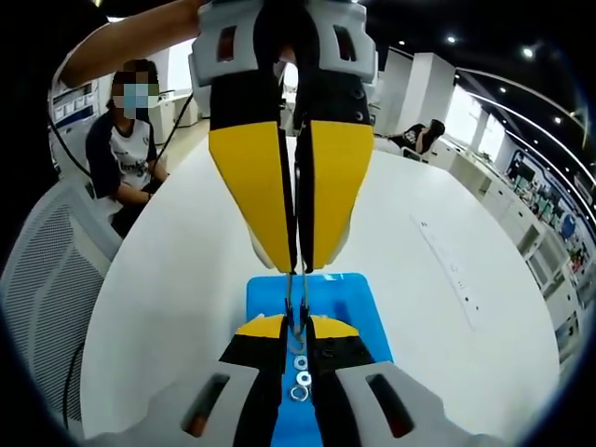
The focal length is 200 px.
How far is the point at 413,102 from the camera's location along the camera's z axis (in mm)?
2943

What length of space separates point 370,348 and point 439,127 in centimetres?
226.8

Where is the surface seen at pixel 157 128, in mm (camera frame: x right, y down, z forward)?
(-2295, -1612, 2258)

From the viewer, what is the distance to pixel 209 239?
0.274 metres

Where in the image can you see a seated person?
(131, 150)

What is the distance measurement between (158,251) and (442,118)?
4840mm

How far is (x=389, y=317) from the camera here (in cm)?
21.9

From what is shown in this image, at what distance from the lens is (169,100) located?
2399mm

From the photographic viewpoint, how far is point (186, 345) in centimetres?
15.6

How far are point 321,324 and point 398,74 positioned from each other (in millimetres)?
4932

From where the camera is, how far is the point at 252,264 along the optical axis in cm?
25.5

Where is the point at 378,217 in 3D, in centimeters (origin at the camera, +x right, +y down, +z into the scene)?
(16.0, -2.1, 37.9)

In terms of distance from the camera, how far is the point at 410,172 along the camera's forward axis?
0.632 meters

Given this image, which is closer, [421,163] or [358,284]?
[358,284]

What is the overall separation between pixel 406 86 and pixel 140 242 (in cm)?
500.9

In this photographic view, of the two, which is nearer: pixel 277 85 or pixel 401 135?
pixel 277 85

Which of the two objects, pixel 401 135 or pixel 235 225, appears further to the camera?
pixel 401 135

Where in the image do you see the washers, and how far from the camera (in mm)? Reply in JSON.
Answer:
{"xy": [300, 377], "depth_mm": 152}

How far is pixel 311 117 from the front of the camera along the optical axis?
0.054m
